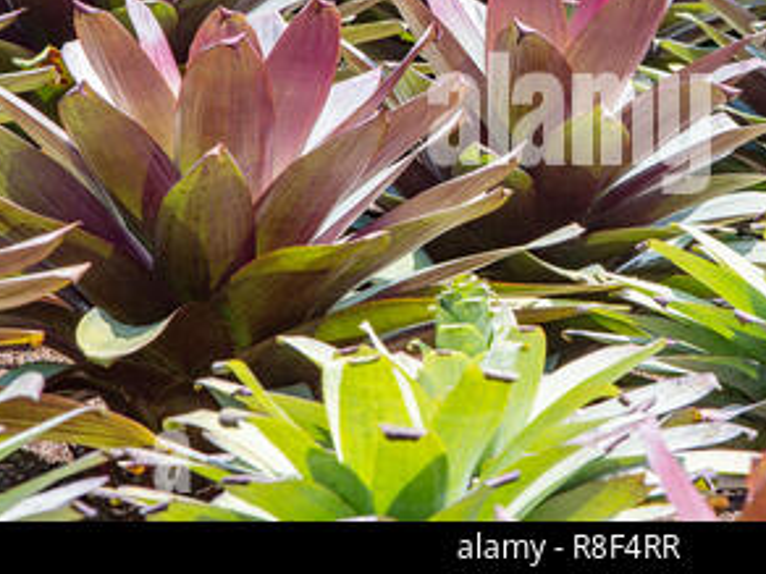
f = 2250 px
Query: How much distance separates the camera from the alcantarea plant at pixel (434, 433), in metres? Roughly is fine. Leave out the unit.
Result: 2.7
Query: How long is the alcantarea plant at pixel (434, 433) in reality, in metres? Roughly is fine. Leave out the unit.
Result: 0.8
